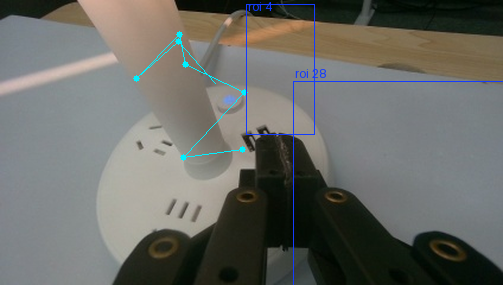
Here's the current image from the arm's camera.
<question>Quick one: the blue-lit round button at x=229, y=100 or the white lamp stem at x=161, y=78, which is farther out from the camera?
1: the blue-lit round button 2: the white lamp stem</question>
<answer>1</answer>
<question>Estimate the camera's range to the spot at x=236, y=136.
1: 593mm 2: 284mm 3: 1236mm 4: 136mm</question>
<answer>4</answer>
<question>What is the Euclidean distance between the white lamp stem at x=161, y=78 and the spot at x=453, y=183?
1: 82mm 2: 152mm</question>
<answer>2</answer>
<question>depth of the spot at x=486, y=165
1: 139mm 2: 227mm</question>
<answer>1</answer>
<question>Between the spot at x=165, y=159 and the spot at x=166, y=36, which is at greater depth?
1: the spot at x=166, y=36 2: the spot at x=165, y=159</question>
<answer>2</answer>
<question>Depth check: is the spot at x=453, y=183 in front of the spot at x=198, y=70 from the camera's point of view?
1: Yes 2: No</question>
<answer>2</answer>
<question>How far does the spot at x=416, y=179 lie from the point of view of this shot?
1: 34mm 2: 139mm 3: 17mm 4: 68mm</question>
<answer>2</answer>
